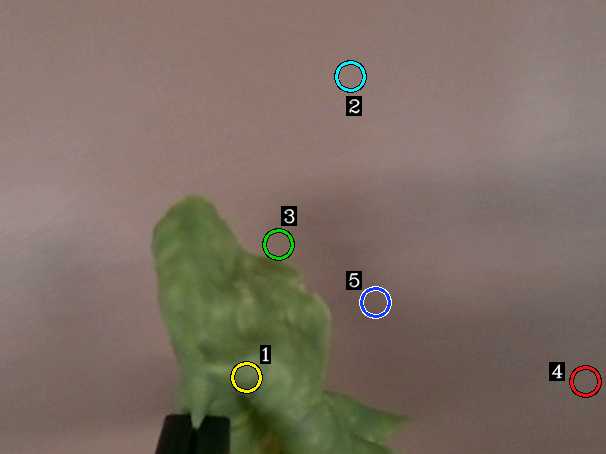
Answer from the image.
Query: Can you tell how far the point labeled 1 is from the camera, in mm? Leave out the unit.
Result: 167
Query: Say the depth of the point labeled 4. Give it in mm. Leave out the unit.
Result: 338
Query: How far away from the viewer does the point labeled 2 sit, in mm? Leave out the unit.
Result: 322
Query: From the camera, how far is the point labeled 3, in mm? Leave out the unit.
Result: 316
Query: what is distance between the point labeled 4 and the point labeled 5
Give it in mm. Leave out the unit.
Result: 117
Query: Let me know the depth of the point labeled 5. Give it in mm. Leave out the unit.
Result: 323
